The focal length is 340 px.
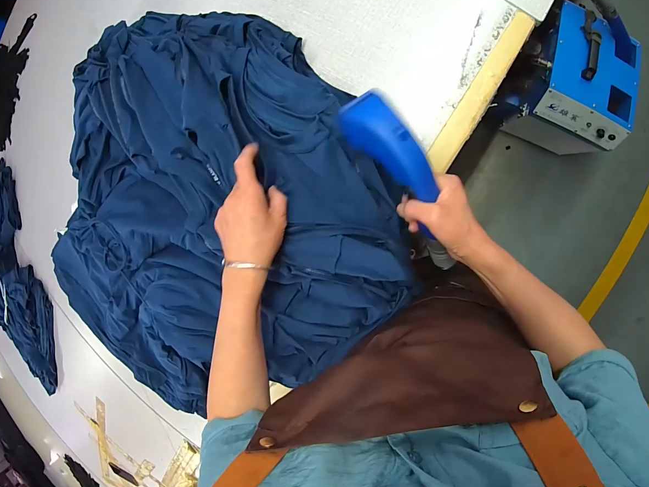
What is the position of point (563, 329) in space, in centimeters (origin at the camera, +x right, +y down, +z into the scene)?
(26.6, 10.2, 30.1)

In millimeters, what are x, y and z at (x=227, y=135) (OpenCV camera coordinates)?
(-124, -134, 400)

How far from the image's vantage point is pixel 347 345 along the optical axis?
0.451m

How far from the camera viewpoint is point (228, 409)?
0.349 metres

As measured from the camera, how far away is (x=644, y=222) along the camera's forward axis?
962 mm

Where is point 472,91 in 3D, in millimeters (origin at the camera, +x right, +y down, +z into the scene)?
(215, -221, 423)

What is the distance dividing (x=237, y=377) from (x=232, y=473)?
130 mm

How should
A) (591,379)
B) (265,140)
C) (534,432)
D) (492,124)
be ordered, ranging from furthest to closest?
1. (492,124)
2. (265,140)
3. (591,379)
4. (534,432)

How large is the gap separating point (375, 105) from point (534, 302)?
28.3 cm

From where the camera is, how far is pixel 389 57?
0.444m

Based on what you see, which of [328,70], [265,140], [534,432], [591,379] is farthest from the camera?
[328,70]

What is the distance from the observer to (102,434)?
0.981 m

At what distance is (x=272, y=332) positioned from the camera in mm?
430

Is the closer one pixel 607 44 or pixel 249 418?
pixel 249 418

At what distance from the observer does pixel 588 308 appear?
1.159 meters

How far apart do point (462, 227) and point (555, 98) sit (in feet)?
1.820

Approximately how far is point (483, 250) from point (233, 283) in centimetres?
28.1

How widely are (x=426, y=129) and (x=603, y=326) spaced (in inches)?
57.41

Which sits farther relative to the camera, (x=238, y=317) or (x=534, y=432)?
(x=238, y=317)

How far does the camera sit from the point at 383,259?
407 millimetres

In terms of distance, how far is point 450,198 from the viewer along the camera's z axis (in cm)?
35.8

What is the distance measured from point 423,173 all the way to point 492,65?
241mm

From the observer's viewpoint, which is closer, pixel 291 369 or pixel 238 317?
pixel 238 317
